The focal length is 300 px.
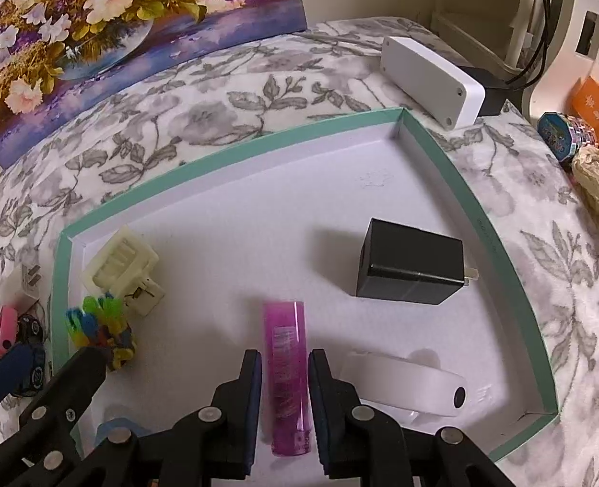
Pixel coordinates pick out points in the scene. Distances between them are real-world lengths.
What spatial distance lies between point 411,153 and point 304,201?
0.306 feet

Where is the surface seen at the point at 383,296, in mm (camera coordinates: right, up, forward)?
(46, -28, 154)

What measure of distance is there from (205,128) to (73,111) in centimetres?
29.4

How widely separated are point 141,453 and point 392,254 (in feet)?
0.410

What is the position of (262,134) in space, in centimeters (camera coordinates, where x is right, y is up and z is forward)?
(-3.1, 9.4, 23.9)

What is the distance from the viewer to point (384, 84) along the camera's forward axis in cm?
26.1

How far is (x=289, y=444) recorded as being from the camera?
4.54 inches

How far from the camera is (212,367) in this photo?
15.4cm

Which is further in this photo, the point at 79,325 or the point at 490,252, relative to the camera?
the point at 490,252

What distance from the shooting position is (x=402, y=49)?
22.5cm

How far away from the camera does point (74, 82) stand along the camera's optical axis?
29.4 cm

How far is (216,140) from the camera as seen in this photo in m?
0.243

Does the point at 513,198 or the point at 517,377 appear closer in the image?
the point at 517,377

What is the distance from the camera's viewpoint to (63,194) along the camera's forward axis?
249 mm

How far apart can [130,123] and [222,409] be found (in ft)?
1.095

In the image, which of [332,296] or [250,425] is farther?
[332,296]

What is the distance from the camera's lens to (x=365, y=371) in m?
0.111

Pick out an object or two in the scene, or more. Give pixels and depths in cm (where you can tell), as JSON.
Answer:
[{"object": "purple lighter", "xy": [286, 375]}, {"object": "spinner toy", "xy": [105, 332], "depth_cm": 13.7}, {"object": "black charger", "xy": [407, 265], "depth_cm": 12.9}]
